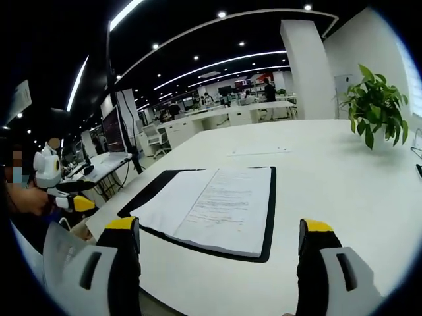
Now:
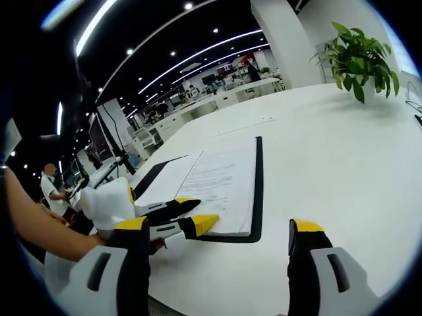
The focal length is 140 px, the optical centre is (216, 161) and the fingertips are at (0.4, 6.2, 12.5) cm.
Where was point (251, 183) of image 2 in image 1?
[265, 211]
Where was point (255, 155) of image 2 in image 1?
[269, 185]
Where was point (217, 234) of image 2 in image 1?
[231, 251]
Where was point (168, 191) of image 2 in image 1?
[181, 202]
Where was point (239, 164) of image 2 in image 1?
[255, 192]
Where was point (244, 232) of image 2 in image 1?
[255, 253]
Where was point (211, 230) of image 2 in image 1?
[226, 248]
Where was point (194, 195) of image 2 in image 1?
[209, 213]
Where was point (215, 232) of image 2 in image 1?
[229, 250]
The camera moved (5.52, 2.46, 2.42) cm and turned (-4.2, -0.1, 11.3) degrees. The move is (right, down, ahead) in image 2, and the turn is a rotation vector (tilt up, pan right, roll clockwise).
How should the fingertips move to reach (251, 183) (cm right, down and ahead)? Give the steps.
Match in image 1: (265, 211)
Lens distortion: too large to triangulate
Depth ≈ 24.9 cm
Right of the camera ≈ 6.4 cm
Down from the camera ≈ 4.1 cm
From the fingertips = (right, down, depth) - fingertips = (6.4, 4.1, 24.9) - (0.4, 6.2, 12.5) = (6.0, -2.1, 12.4) cm
Between the fingers? no
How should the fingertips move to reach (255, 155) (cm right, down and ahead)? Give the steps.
Match in image 1: (269, 185)
Lens distortion: too large to triangulate
Depth ≈ 32.3 cm
Right of the camera ≈ 9.3 cm
Down from the camera ≈ -1.3 cm
From the fingertips = (right, down, depth) - fingertips = (9.3, -1.3, 32.3) - (0.4, 6.2, 12.5) = (8.9, -7.5, 19.8) cm
Between the fingers? no
